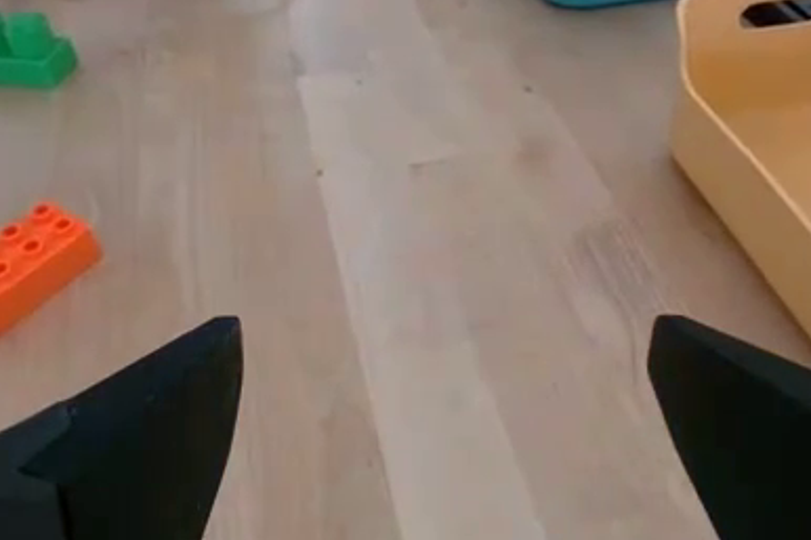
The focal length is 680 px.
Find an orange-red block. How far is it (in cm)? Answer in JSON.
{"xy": [15, 267], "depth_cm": 28.6}
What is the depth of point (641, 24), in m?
0.44
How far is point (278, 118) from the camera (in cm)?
38.3
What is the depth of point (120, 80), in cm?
41.5
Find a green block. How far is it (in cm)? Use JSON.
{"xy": [11, 55], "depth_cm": 40.7}
